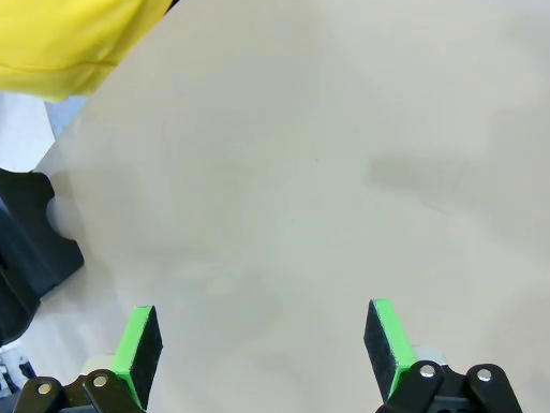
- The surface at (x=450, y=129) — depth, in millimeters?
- The depth of the surface at (x=450, y=129) is 275 millimeters.
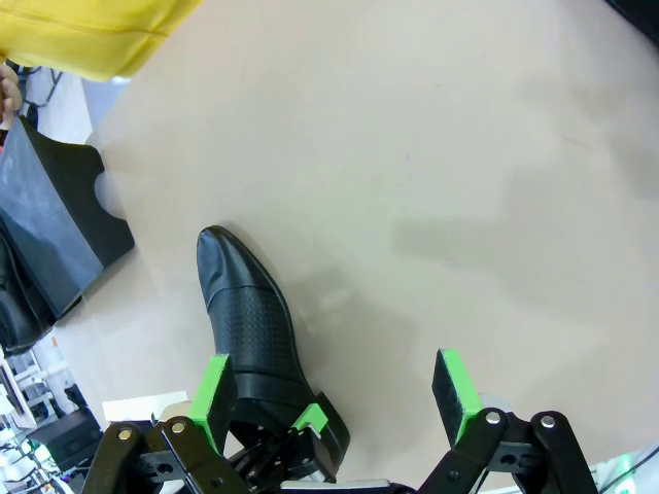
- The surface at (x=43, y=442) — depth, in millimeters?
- The depth of the surface at (x=43, y=442) is 1778 millimeters.
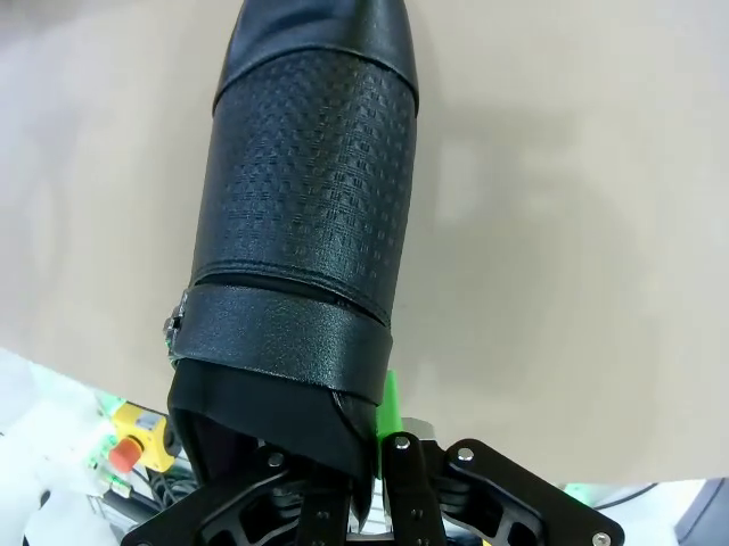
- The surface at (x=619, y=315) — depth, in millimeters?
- The depth of the surface at (x=619, y=315) is 226 millimeters.
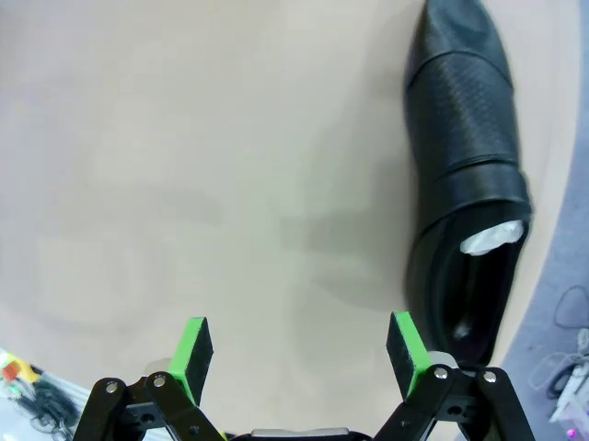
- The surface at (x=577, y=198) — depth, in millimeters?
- The depth of the surface at (x=577, y=198) is 1046 millimeters.
